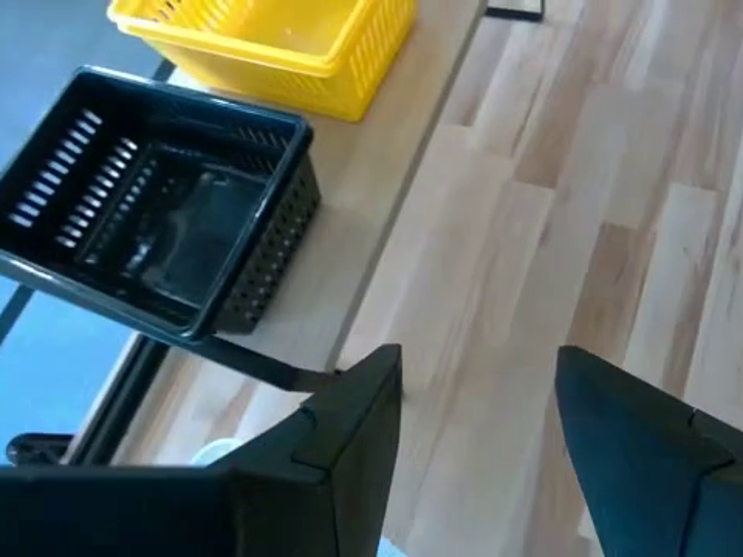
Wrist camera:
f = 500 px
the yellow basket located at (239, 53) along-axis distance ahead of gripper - 202 mm
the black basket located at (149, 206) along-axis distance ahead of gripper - 218 mm
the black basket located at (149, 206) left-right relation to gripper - left
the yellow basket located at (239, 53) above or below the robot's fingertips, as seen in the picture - above
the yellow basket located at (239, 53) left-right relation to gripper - left
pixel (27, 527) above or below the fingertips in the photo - below
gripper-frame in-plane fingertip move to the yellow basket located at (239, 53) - 123 mm to the left; 81 mm up
